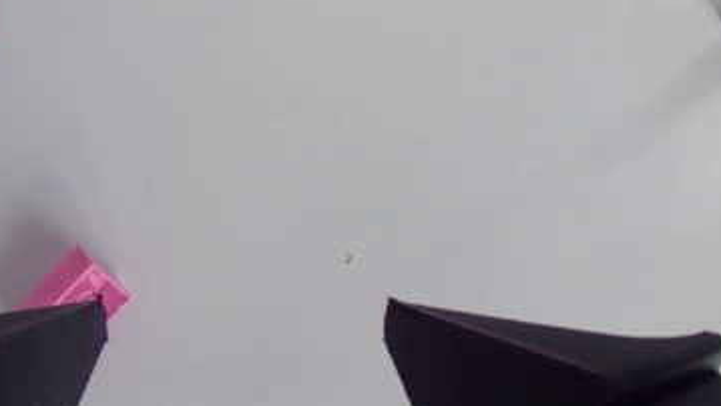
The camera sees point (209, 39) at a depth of 246 millimeters.
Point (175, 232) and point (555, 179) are 228 millimeters apart.
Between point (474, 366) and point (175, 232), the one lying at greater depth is point (175, 232).
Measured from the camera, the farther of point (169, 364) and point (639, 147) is point (639, 147).
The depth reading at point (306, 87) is 250 millimeters.
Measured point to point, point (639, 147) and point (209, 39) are 319 millimeters apart.
